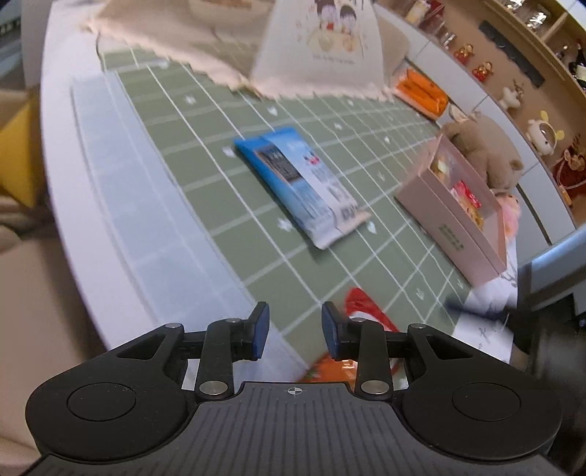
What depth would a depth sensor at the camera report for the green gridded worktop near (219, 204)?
9.6 in
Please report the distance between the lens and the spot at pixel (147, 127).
9.7 in
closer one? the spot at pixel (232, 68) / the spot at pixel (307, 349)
the spot at pixel (307, 349)
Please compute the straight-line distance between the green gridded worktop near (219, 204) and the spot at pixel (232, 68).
9.9 in
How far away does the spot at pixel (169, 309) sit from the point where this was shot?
7.3 in
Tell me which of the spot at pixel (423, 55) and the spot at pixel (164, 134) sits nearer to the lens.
the spot at pixel (164, 134)
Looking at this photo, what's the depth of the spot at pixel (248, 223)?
9.8 in
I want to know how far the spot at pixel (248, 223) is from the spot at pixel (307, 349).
4.9 in
